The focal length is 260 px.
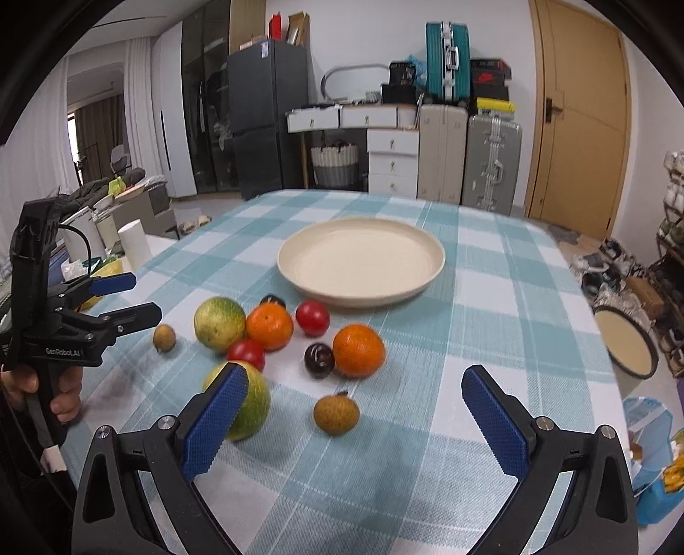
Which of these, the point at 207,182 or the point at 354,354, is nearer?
the point at 354,354

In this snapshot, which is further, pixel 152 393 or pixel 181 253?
pixel 181 253

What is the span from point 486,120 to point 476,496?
6.170 ft

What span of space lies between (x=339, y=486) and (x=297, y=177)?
2.57 meters

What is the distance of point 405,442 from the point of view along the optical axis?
0.518 ft

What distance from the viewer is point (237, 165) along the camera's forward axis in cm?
232.0

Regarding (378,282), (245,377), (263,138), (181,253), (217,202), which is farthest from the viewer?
(217,202)

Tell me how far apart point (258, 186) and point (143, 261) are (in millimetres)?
2088

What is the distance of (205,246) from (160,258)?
0.331 feet

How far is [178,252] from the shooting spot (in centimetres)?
40.6

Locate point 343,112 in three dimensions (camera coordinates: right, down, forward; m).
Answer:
(-0.078, -1.351, 1.589)

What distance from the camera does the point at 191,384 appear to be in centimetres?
18.8

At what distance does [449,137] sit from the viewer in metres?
1.45

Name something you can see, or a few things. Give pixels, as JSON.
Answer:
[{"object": "cream plate", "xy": [427, 273]}]

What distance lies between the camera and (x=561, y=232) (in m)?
1.87

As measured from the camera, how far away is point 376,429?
0.17 meters

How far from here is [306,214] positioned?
19.80 inches

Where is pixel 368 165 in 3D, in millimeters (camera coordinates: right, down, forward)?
(112, -1054, 1949)
